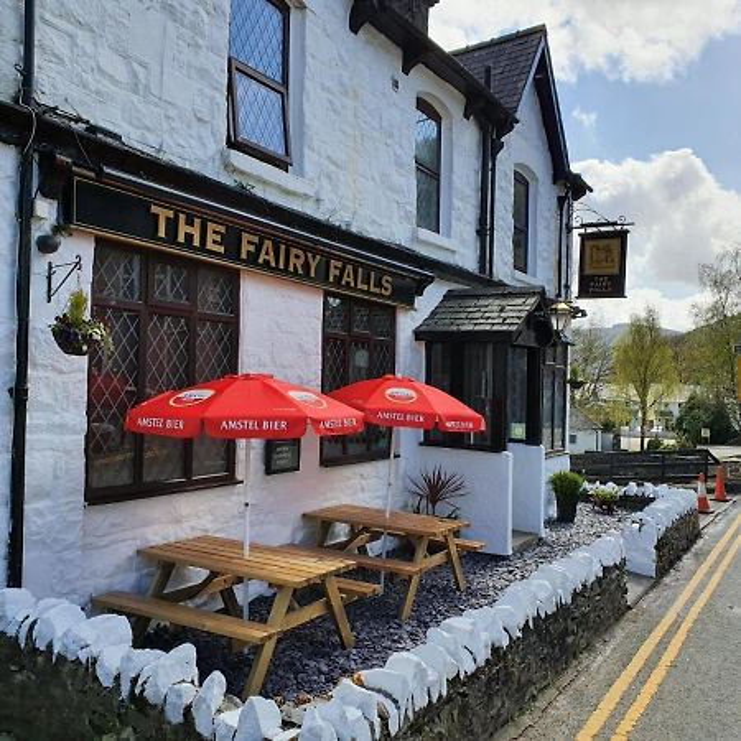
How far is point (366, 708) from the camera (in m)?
3.553
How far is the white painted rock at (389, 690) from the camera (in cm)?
381.9
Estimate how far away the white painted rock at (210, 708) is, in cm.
348.2
